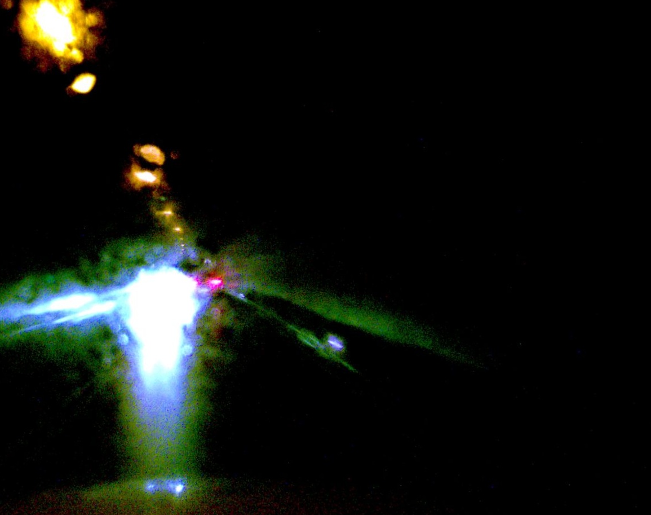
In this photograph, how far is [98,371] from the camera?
8.18 meters

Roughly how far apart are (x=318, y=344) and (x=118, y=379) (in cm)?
383

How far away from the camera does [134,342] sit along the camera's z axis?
11544 millimetres

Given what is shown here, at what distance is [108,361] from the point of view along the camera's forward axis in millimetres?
8928

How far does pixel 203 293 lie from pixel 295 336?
17.4m

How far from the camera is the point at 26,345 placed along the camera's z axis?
5.79m

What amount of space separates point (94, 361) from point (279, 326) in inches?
275

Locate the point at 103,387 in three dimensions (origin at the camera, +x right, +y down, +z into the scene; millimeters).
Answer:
(-2978, 1758, 7016)

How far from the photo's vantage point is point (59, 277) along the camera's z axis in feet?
74.6

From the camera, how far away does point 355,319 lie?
13.3m

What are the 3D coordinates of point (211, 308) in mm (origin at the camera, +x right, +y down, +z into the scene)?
(-6064, 2716, 28925)

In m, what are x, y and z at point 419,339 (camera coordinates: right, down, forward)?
(1.51, 1.34, 9.58)

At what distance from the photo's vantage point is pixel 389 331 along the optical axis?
10.9m

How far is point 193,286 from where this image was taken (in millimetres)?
28813

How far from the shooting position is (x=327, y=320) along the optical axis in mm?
14974
